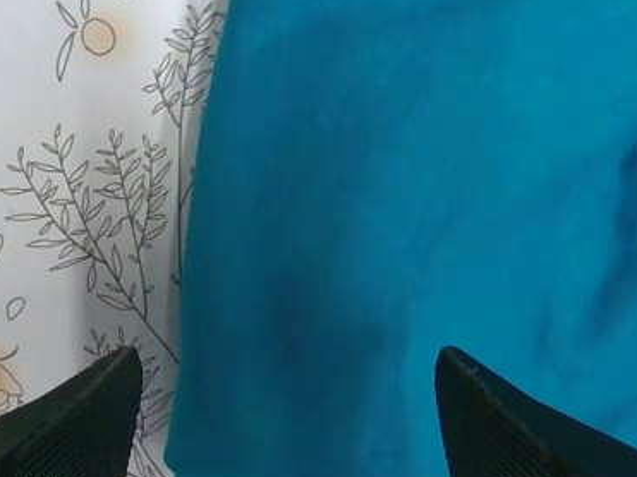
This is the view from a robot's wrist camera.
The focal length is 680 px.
Forward distance along the gripper's pointing direction, fingertips to the cloth at (522,120), in mm? Roughly is fine. Tell me briefly.
The cloth at (522,120) is 57 millimetres ahead.
Could you work out how far sideways the hand must move to line up with the cloth at (522,120), in mm? Roughly is fine. Tell me briefly.
From here, 59 millimetres right.
